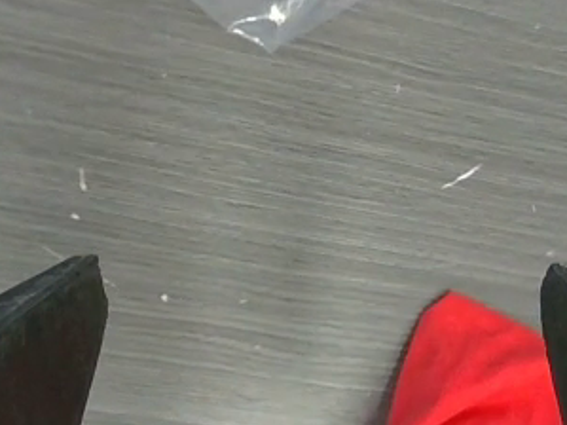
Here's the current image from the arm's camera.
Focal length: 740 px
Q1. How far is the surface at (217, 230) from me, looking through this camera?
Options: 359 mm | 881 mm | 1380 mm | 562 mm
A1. 359 mm

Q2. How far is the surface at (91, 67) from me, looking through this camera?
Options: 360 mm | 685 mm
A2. 360 mm

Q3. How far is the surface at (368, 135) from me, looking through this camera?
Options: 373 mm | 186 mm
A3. 373 mm

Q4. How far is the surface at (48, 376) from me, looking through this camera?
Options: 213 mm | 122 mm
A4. 122 mm

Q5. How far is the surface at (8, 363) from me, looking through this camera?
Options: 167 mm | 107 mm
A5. 107 mm

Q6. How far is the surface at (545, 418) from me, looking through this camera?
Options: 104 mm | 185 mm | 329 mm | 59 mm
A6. 329 mm

